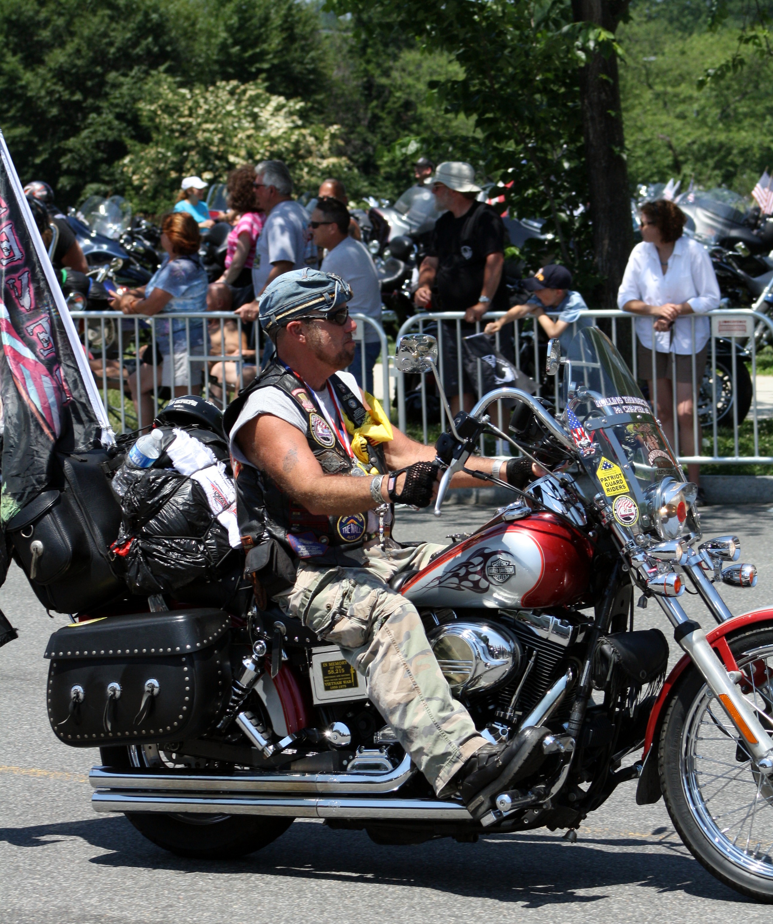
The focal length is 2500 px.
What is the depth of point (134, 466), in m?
7.406
